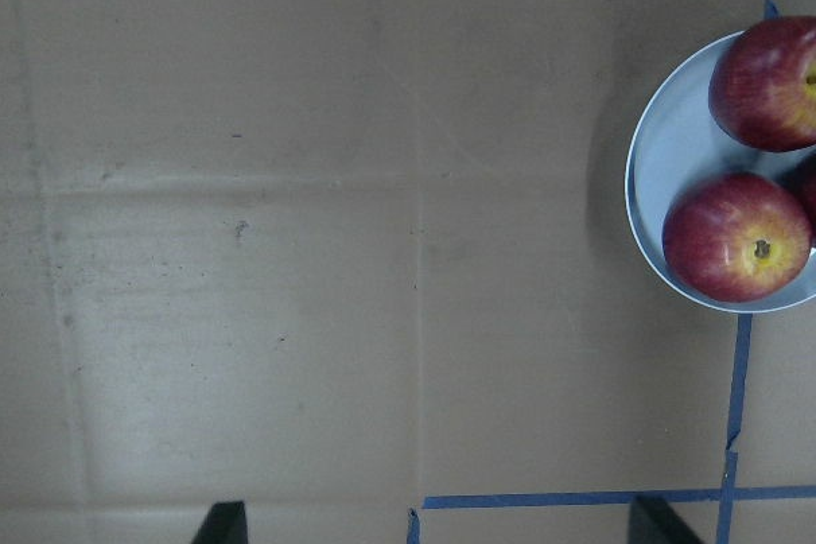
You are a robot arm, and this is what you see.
fingertip plane to the apple seen at (737, 233): 21.4 cm.
L/R of the apple seen at (737, 233) w.r.t. gripper: Right.
Up/down to aim the fingers at the apple seen at (737, 233) (camera frame): Up.
